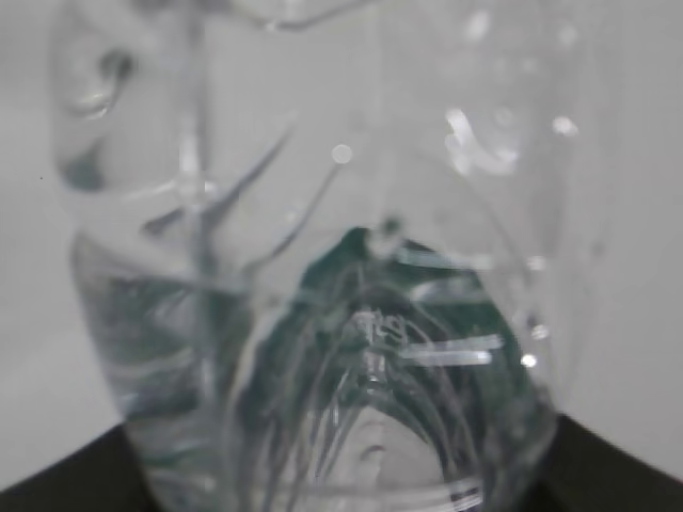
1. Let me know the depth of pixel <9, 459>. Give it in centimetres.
It's 22.0cm away.
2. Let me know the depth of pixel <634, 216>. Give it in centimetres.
It's 35.2cm away.
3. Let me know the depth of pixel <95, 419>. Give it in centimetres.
It's 27.4cm away.
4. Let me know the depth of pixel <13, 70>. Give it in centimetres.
It's 20.4cm away.
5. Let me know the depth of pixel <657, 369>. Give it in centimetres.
It's 34.4cm away.
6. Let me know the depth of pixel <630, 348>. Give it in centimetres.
It's 34.7cm away.
